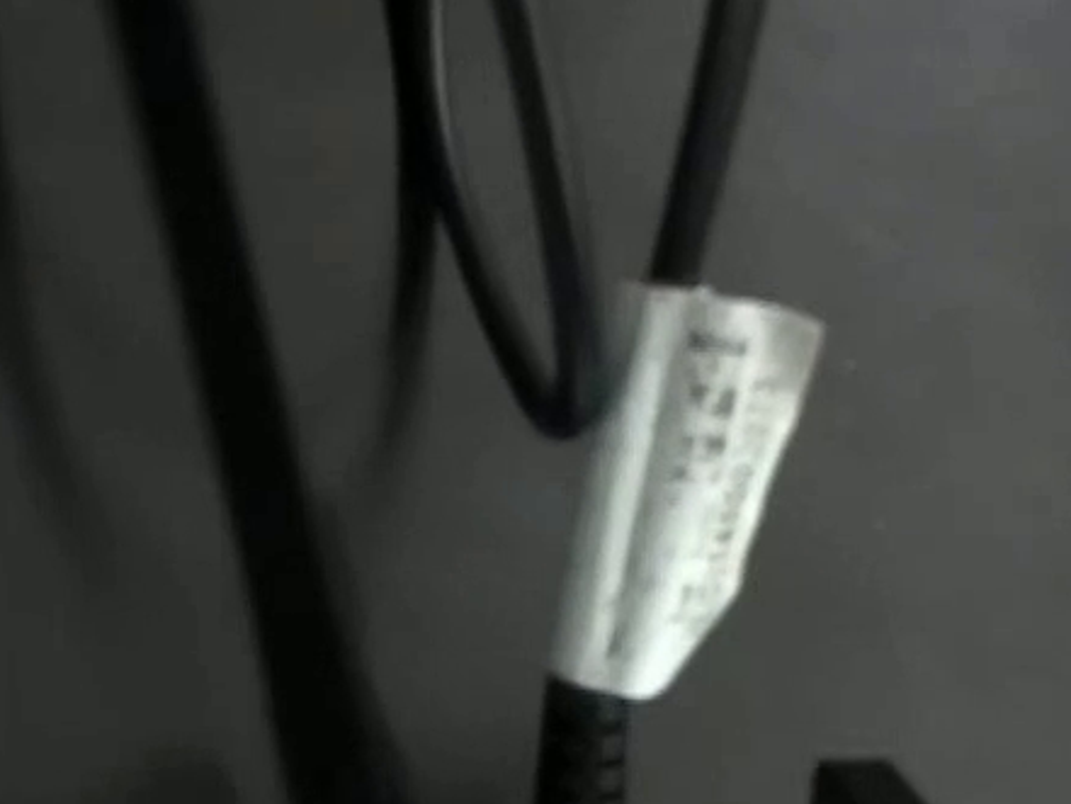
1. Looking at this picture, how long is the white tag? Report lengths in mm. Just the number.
35
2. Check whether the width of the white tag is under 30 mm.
Yes
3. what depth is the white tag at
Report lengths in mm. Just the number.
146
